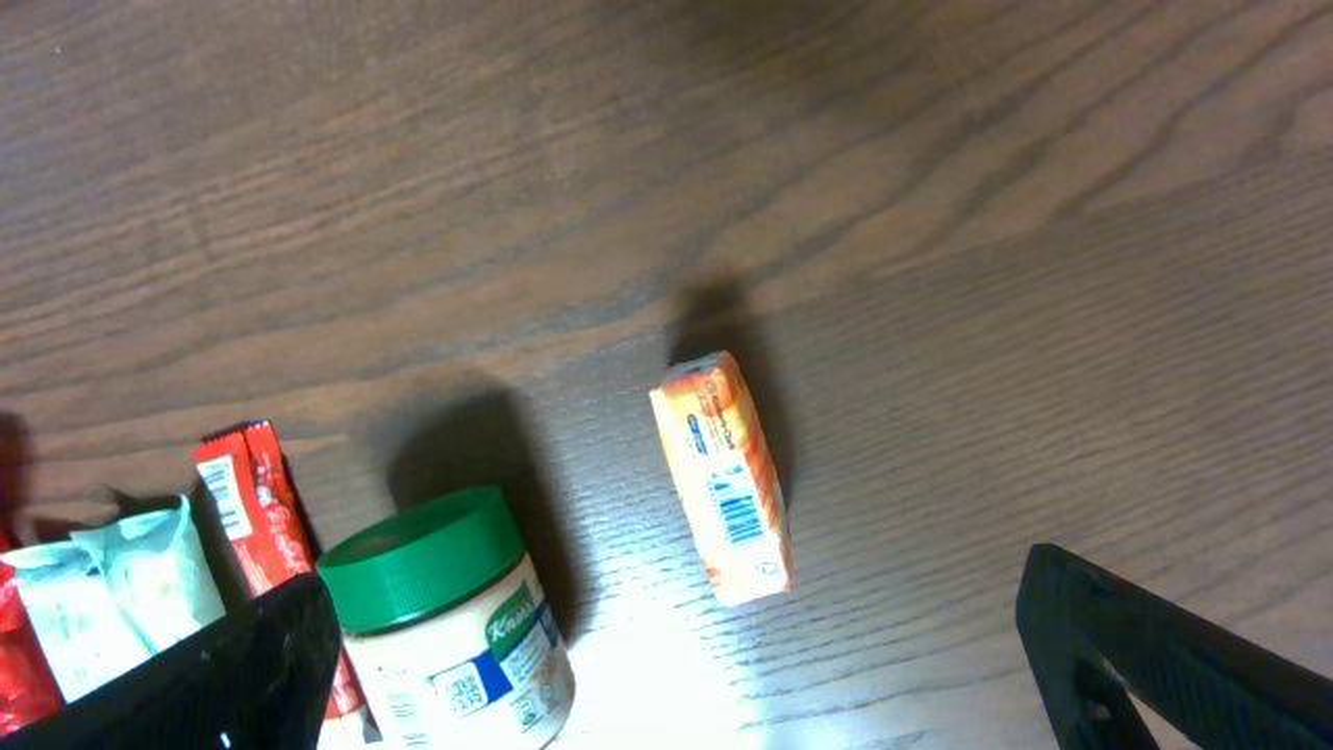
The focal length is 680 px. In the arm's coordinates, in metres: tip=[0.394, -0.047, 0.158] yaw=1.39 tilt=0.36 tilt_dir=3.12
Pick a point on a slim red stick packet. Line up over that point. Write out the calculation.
Slim red stick packet: pixel (238, 457)
Where the gripper would land: (684, 458)
Error right in the picture ~ -0.180 m
Error up in the picture ~ -0.013 m
Picture right, in the arm's axes = (cos(yaw), sin(yaw)) = (cos(1.39), sin(1.39)) = (0.180, 0.984)
Picture up, in the arm's axes = (-sin(yaw), cos(yaw)) = (-0.984, 0.180)
Move = error right * picture right + error up * picture up = -0.180 * (0.180, 0.984) + (-0.013) * (-0.984, 0.180) = (-0.020, -0.179) m
Goal = tip + move = (0.394, -0.047) + (-0.020, -0.179) = (0.374, -0.226) m
Length of the move = sqrt((-0.020)**2 + (-0.179)**2) = 0.180 m
Lined up to begin with (within 0.02 m)? 0.180 >= 0.02, so no
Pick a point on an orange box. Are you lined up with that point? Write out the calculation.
Orange box: pixel (711, 430)
Where the gripper would land: (684, 458)
Error right in the picture ~ 0.009 m
Error up in the picture ~ 0.009 m
Picture right, in the arm's axes = (cos(yaw), sin(yaw)) = (cos(1.39), sin(1.39)) = (0.180, 0.984)
Picture up, in the arm's axes = (-sin(yaw), cos(yaw)) = (-0.984, 0.180)
Move = error right * picture right + error up * picture up = 0.009 * (0.180, 0.984) + 0.009 * (-0.984, 0.180) = (-0.007, 0.010) m
Goal = tip + move = (0.394, -0.047) + (-0.007, 0.010) = (0.387, -0.037) m
Length of the move = sqrt((-0.007)**2 + 0.010**2) = 0.012 m
Lined up (within 0.02 m)? 0.012 < 0.02, so yes
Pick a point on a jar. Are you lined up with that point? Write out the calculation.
Jar: pixel (450, 636)
Where the gripper would land: (684, 458)
Error right in the picture ~ -0.072 m
Error up in the picture ~ -0.056 m
Picture right, in the arm's axes = (cos(yaw), sin(yaw)) = (cos(1.39), sin(1.39)) = (0.180, 0.984)
Picture up, in the arm's axes = (-sin(yaw), cos(yaw)) = (-0.984, 0.180)
Move = error right * picture right + error up * picture up = -0.072 * (0.180, 0.984) + (-0.056) * (-0.984, 0.180) = (0.042, -0.081) m
Goal = tip + move = (0.394, -0.047) + (0.042, -0.081) = (0.436, -0.128) m
Length of the move = sqrt(0.042**2 + (-0.081)**2) = 0.091 m
Lined up (within 0.02 m)? 0.091 >= 0.02, so no
